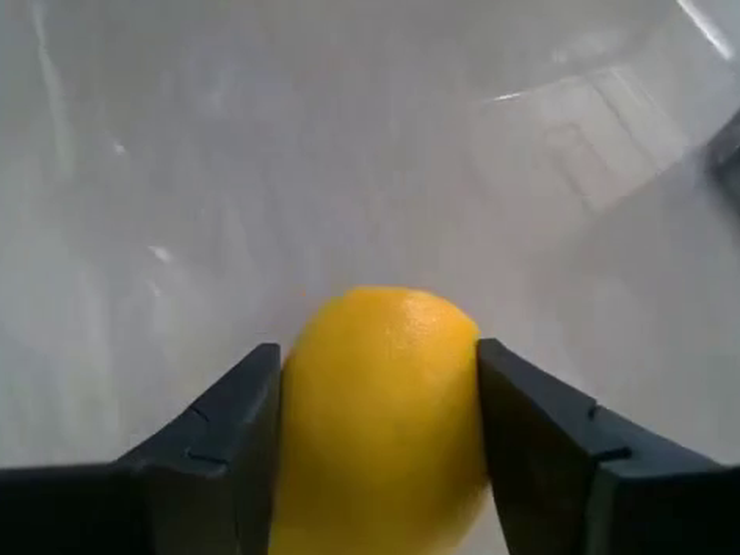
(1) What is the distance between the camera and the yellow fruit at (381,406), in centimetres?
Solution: Estimated at 8.8 centimetres.
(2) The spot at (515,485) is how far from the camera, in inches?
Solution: I'd say 3.3 inches.
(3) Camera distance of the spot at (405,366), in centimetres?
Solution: Close to 9.3 centimetres.
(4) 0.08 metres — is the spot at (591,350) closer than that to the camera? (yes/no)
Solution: no
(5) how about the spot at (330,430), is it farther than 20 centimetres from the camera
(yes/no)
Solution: no
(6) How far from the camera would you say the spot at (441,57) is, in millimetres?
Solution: Close to 196 millimetres.
